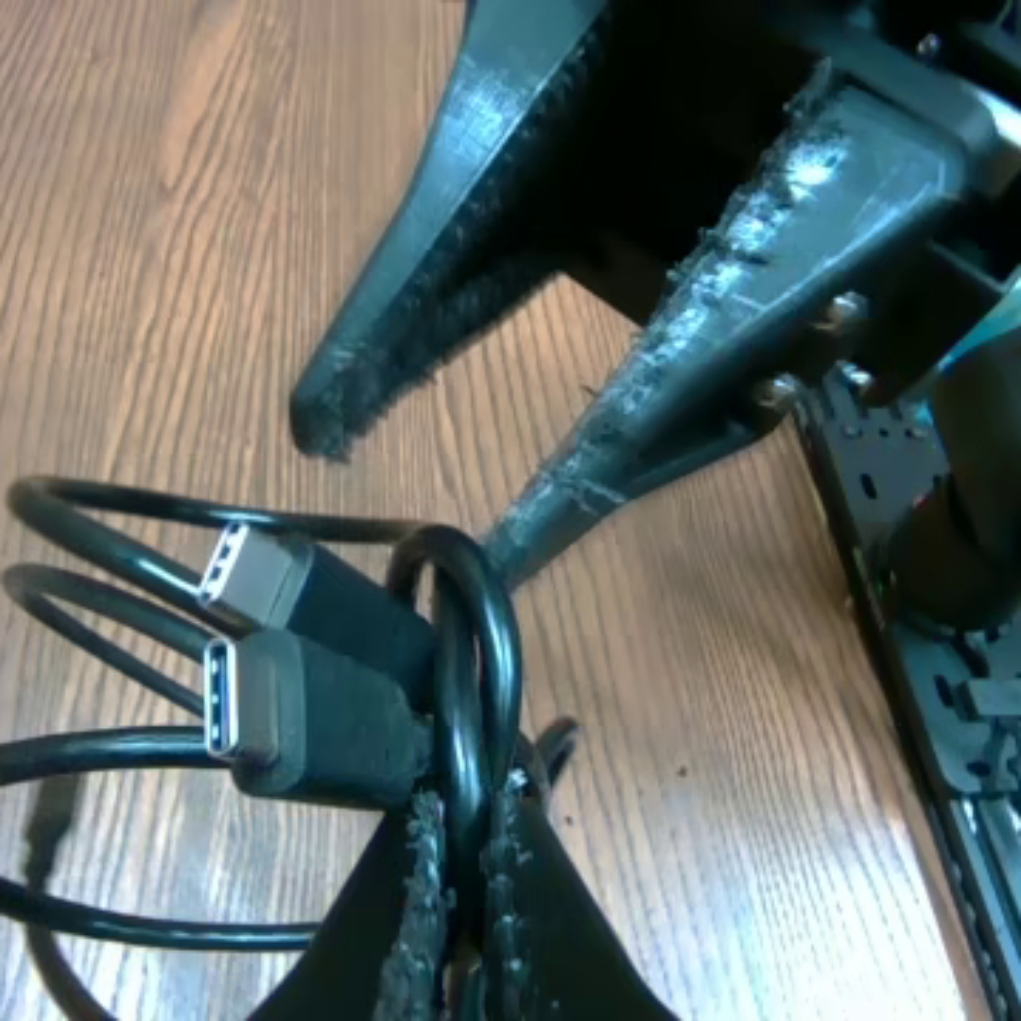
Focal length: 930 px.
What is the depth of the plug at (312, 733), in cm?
9.6
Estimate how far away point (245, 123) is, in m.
0.612
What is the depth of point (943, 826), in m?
0.389
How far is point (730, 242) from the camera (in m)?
0.117
